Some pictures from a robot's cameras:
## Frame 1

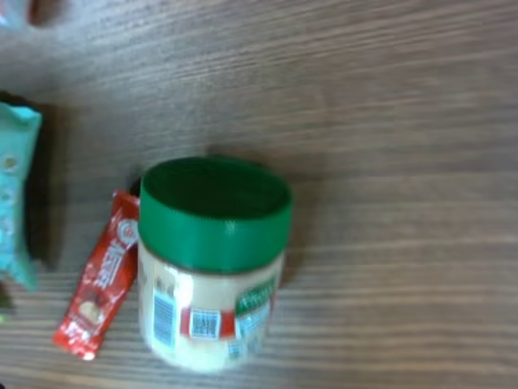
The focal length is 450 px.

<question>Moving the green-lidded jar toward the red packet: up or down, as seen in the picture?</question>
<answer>Down.</answer>
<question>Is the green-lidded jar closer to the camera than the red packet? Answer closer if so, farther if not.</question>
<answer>Closer.</answer>
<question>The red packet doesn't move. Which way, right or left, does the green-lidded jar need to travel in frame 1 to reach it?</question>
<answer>Left.</answer>
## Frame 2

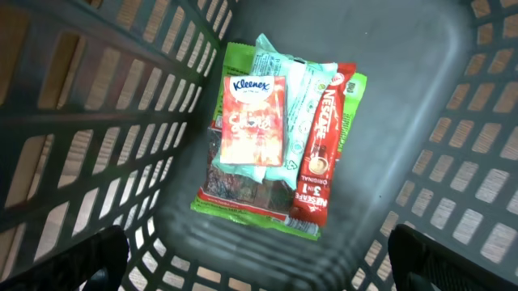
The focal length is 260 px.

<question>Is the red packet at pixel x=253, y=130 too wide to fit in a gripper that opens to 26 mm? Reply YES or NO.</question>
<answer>YES.</answer>
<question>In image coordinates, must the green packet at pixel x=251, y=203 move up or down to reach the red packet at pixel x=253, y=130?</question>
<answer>Up.</answer>
